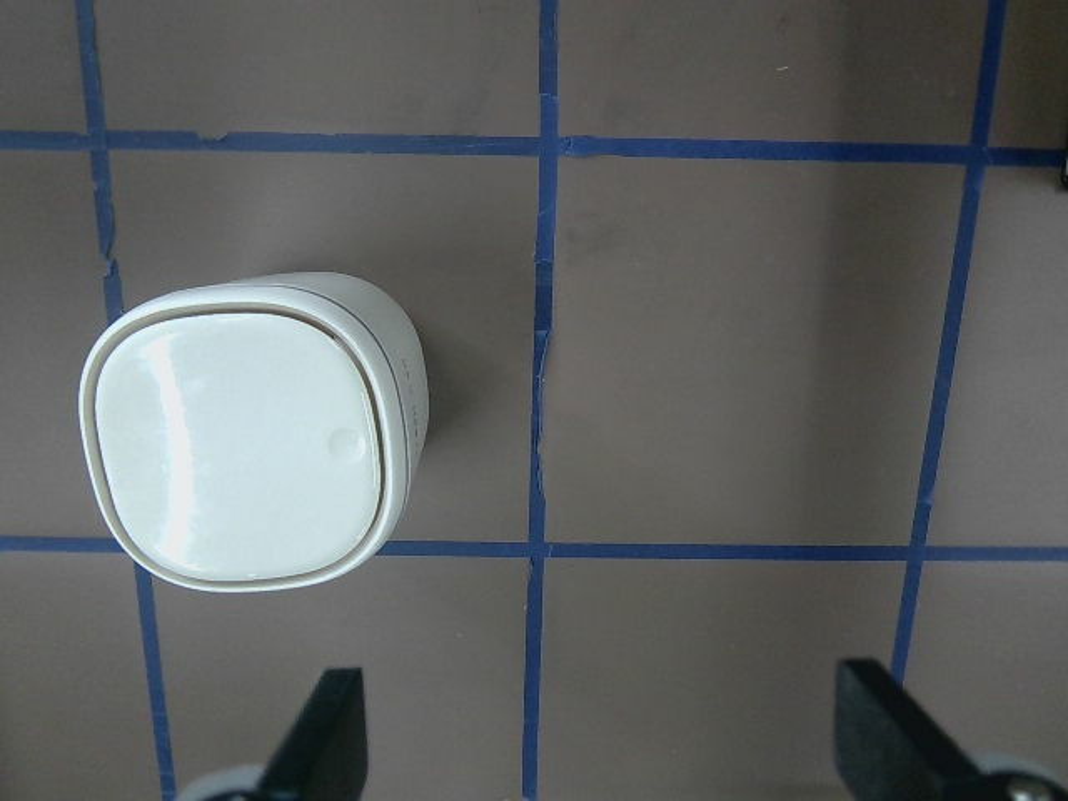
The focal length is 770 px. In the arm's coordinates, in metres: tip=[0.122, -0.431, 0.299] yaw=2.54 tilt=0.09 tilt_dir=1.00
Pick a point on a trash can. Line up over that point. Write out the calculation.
Trash can: at (251, 443)
Where the gripper would land: (557, 403)
Offset right in the image ≈ -0.129 m
Offset up in the image ≈ 0.013 m, ignoring height (the point only appears below the landing spot because of the viewpoint)
Image right, in the arm's axes = (cos(yaw), sin(yaw)) = (cos(2.54), sin(2.54)) = (-0.824, 0.566)
Image up, in the arm's axes = (-sin(yaw), cos(yaw)) = (-0.566, -0.824)
Move = offset right * image right + offset up * image up = -0.129 * (-0.824, 0.566) + 0.013 * (-0.566, -0.824) = (0.099, -0.084) m
Target = tip + move = (0.122, -0.431) + (0.099, -0.084) = (0.221, -0.515) m
Distance to move = sqrt(0.099^2 + (-0.084)^2) = 0.130 m
Lined up already (within 0.02 m)? 0.130 >= 0.02, so no
